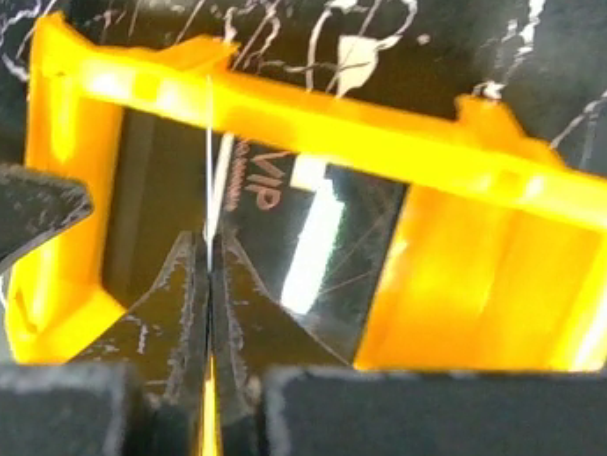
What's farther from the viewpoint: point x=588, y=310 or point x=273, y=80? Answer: Point x=273, y=80
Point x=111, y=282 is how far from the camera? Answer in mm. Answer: 276 millimeters
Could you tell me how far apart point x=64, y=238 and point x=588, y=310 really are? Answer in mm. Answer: 168 millimeters
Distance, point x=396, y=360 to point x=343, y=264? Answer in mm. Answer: 42 millimeters
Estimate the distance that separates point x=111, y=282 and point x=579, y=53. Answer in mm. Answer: 189 millimeters
